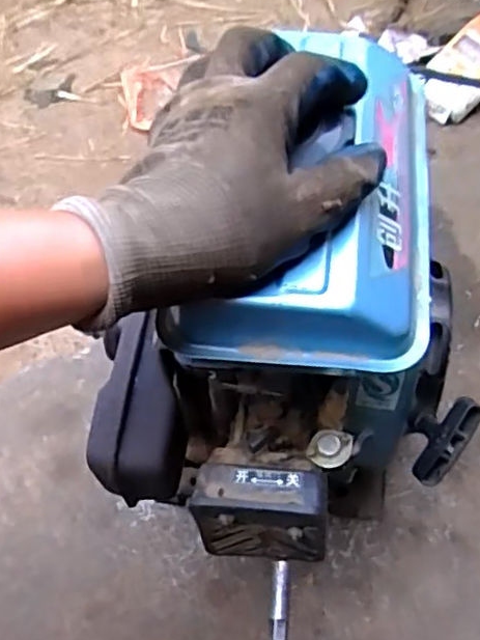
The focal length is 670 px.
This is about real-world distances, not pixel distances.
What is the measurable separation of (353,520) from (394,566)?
5.5 centimetres

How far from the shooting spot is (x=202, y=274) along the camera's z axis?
28.5 centimetres

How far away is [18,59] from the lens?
134.3 cm

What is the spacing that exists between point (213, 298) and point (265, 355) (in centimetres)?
4.0

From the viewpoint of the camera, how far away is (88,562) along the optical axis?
586 mm

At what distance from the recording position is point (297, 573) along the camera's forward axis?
0.564 meters

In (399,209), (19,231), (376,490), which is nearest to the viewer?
(19,231)

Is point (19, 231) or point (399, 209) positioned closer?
point (19, 231)

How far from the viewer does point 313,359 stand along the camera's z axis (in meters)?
0.328

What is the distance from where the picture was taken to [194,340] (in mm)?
335

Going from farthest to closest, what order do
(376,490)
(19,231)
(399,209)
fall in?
1. (376,490)
2. (399,209)
3. (19,231)

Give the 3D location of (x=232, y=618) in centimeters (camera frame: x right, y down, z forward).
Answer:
(-0.6, 26.0, 55.0)

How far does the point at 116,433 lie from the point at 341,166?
0.648ft

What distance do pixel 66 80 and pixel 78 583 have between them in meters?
0.957

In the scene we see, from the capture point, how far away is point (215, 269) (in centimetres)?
28.7

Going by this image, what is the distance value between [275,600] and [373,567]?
0.230m

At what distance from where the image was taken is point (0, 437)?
66.4 cm

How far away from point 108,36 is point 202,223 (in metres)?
1.194

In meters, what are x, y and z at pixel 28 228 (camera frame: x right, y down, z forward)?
(-0.080, -0.033, 0.266)

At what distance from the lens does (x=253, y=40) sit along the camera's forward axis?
337 millimetres

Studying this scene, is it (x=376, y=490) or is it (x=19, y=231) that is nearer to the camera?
(x=19, y=231)

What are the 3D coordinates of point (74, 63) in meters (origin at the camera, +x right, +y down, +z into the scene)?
(-0.294, -0.446, 1.302)
